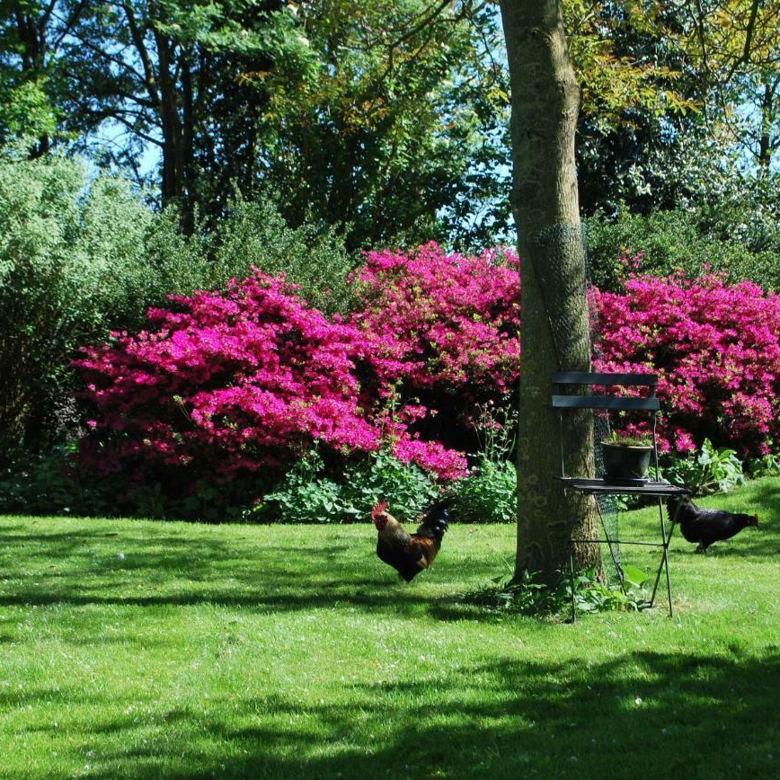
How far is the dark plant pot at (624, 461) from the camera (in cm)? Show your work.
Endpoints: (601, 451), (652, 451)
Real size ≈ 33.1 cm
Size in the image = 652 - 601 = 51 px
Focal length ≈ 950 px
Distance from the camera = focal length × real size / size in the image = 950 × 33.1 / 51 = 616.6 cm
